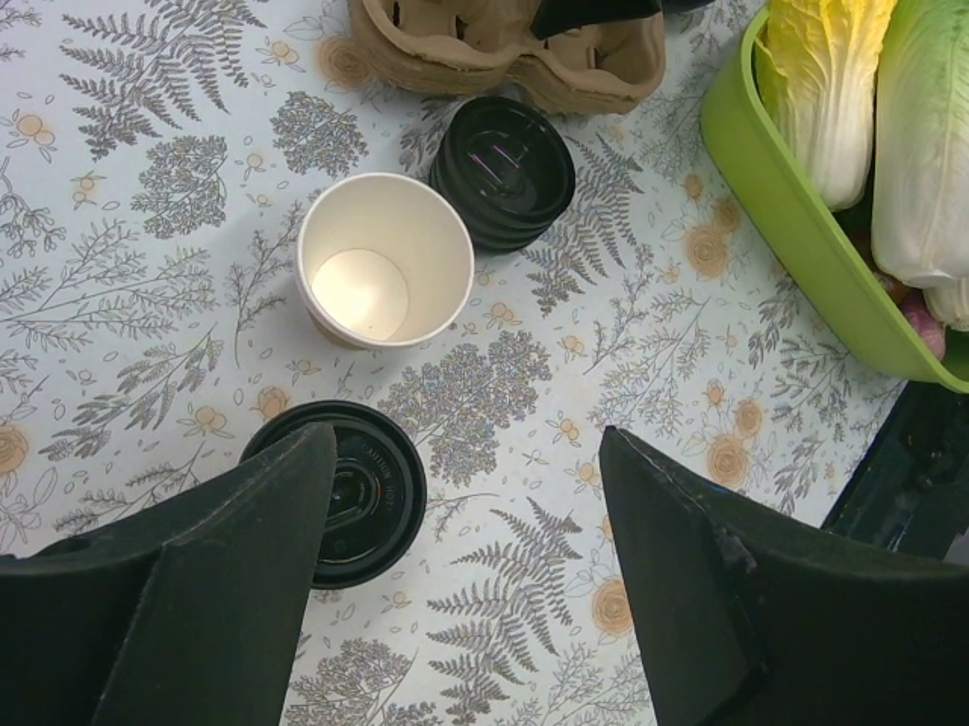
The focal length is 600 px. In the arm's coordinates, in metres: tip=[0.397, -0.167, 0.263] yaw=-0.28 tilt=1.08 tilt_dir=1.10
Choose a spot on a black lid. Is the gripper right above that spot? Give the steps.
Black lid: pixel (379, 499)
Spot straight below the gripper: (371, 453)
Offset right in the image ≈ 0.005 m
Offset up in the image ≈ -0.020 m
Image right, in the arm's axes = (cos(yaw), sin(yaw)) = (cos(-0.28), sin(-0.28)) = (0.961, -0.276)
Image up, in the arm's axes = (-sin(yaw), cos(yaw)) = (0.276, 0.961)
Move = offset right × image right + offset up × image up = 0.005 × (0.961, -0.276) + (-0.020) × (0.276, 0.961) = (-0.001, -0.021) m
Goal = tip + move = (0.397, -0.167) + (-0.001, -0.021) = (0.396, -0.188) m
Distance to move = √((-0.001)² + (-0.021)²) = 0.021 m
Lined up (within 0.02 m)? 0.021 ≥ 0.02, so no
